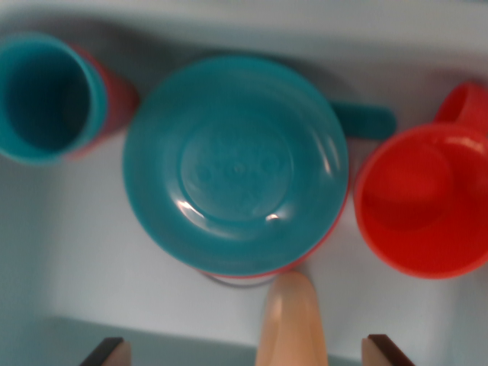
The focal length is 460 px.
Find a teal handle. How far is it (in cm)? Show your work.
Position in the image: (366, 120)
Endpoints: (360, 138), (364, 105)
Apparent size = sqrt((364 - 360)**2 + (138 - 105)**2) = 33 px
Real size ~ 1.5 cm
Distance from the camera = focal length * real size / apparent size = 460 * 1.5 / 33 = 20.9 cm
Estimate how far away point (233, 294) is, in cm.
23.1
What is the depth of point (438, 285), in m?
0.217
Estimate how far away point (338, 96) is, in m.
0.209
